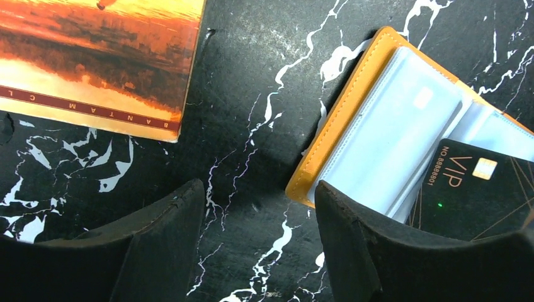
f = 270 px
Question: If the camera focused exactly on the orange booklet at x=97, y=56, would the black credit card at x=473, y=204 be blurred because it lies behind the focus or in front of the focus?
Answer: Behind the focus.

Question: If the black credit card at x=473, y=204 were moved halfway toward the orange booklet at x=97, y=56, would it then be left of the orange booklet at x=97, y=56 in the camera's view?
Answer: No.

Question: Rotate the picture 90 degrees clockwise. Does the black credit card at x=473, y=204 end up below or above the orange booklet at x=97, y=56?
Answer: Below.

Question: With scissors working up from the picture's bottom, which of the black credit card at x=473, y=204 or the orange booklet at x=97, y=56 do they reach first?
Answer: The black credit card.

